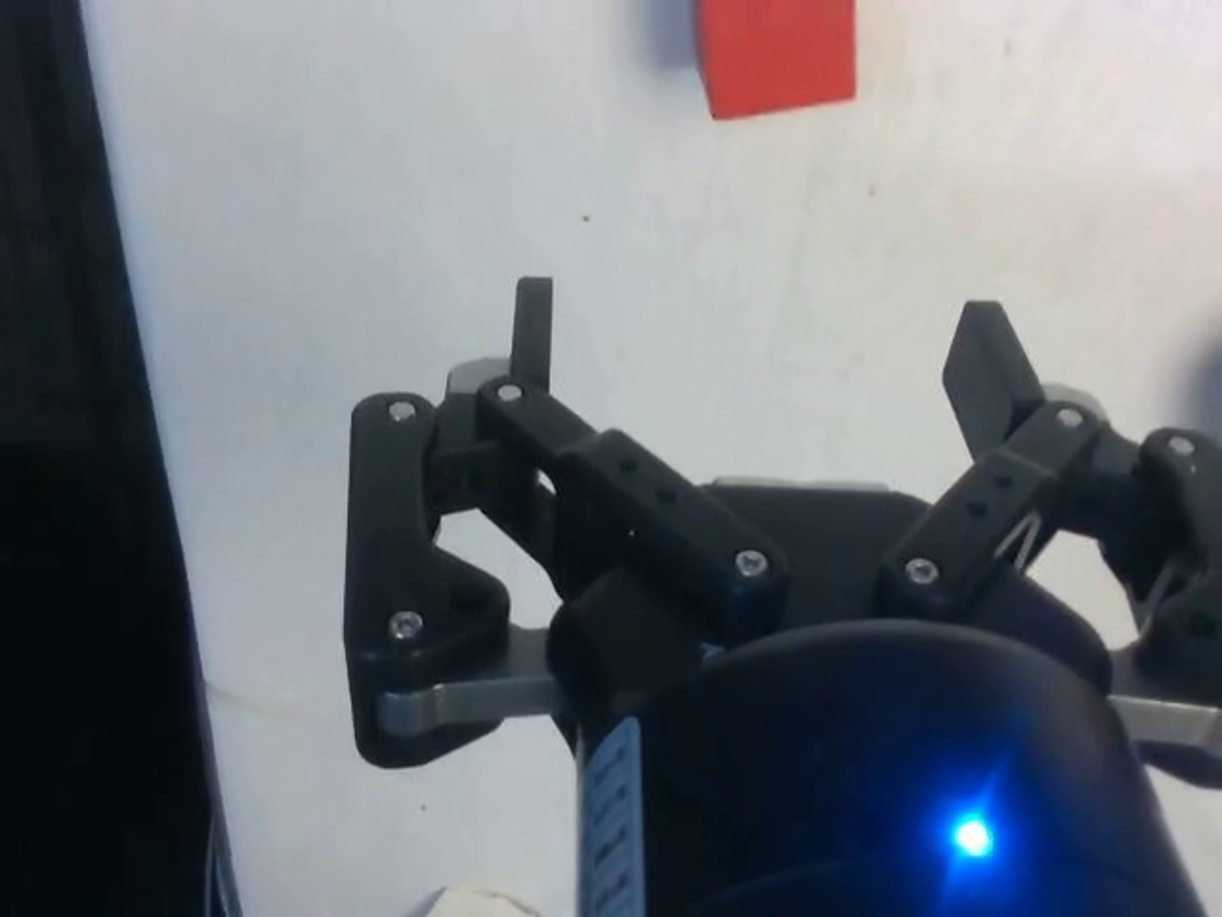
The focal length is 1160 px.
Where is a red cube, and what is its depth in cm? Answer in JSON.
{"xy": [774, 56], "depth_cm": 37.2}
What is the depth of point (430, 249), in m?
0.465
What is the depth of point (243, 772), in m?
0.678
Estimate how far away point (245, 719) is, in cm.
64.6
